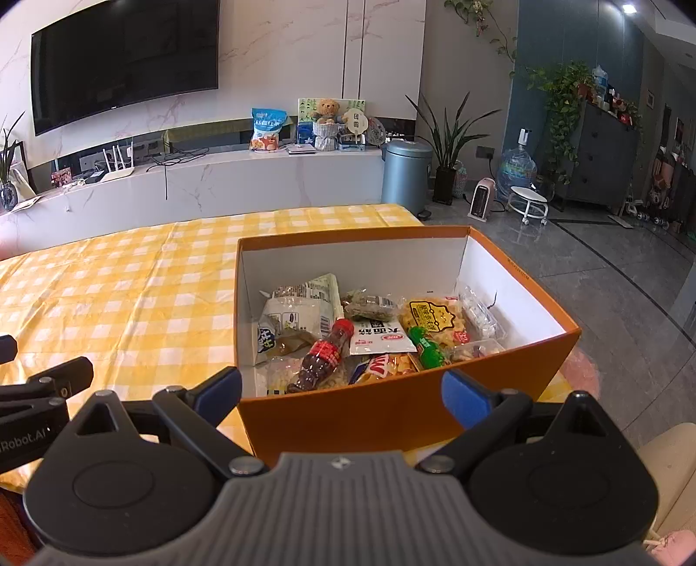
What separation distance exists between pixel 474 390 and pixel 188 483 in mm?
88

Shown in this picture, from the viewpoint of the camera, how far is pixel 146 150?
1.434m

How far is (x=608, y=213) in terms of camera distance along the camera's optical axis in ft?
7.657

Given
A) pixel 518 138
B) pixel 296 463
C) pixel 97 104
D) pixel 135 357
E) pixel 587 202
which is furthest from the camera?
pixel 587 202

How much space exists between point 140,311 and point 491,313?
45.4 centimetres

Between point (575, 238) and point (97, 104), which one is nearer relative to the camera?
point (97, 104)

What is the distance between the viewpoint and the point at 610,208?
2.292 meters

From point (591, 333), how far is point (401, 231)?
3.704ft

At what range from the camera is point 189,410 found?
0.077 m

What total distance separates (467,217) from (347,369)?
172.1 centimetres

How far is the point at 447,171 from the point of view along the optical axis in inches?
70.62

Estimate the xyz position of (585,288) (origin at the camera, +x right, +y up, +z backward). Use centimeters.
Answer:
(116.2, 2.5, -125.5)

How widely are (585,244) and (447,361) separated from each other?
2057 mm

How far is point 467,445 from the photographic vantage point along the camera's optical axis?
2.53 inches

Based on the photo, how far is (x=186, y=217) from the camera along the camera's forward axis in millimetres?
1523

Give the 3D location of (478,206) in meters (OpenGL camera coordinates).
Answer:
(0.770, 0.499, -1.704)

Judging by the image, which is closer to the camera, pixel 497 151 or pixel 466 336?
pixel 466 336

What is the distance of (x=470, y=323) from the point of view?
359mm

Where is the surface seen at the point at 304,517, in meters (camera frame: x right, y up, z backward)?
(-0.006, -0.036, -0.044)

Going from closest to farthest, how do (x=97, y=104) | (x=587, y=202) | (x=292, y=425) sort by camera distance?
(x=292, y=425), (x=97, y=104), (x=587, y=202)

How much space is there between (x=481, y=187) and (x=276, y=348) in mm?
1674

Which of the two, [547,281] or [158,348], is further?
[547,281]

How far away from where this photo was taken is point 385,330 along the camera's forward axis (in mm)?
333
